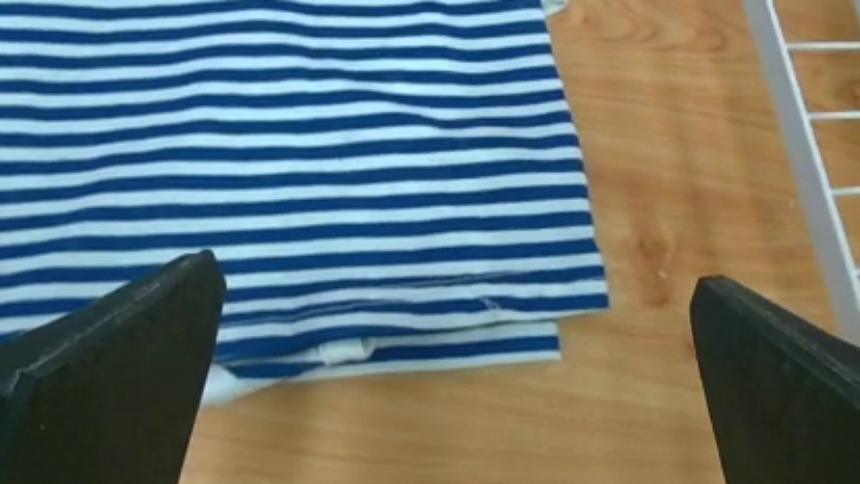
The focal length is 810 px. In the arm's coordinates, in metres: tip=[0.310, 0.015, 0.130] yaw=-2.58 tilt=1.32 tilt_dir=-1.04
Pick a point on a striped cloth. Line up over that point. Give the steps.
Striped cloth: pixel (260, 13)
Going straight down, the gripper lands at: (412, 403)
Offset right in the picture ≈ -0.061 m
Offset up in the picture ≈ 0.129 m
Picture right, in the arm's axes = (cos(yaw), sin(yaw)) = (cos(-2.58), sin(-2.58)) = (-0.846, -0.533)
Picture up, in the arm's axes = (-sin(yaw), cos(yaw)) = (0.533, -0.846)
Move = offset right · picture right + offset up · picture up = -0.061 · (-0.846, -0.533) + 0.129 · (0.533, -0.846) = (0.120, -0.077) m
Goal = tip + move = (0.310, 0.015) + (0.120, -0.077) = (0.430, -0.062) m
Distance to move = √(0.120² + (-0.077)²) = 0.143 m
Lined up already (within 0.02 m)? 0.143 ≥ 0.02, so no
